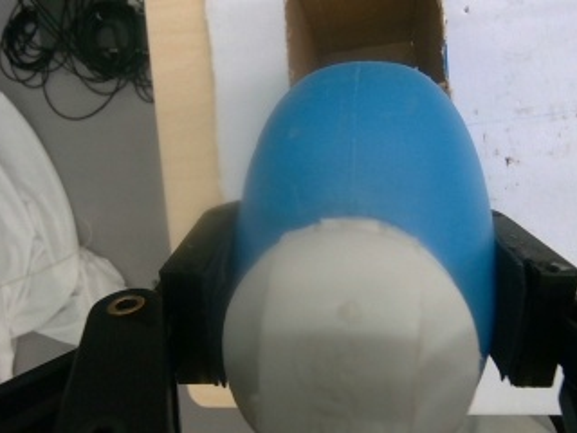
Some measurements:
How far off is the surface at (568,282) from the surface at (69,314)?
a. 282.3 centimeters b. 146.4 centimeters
b.
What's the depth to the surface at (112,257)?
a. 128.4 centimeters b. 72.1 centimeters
a.
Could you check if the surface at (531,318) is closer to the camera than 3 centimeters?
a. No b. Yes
a.
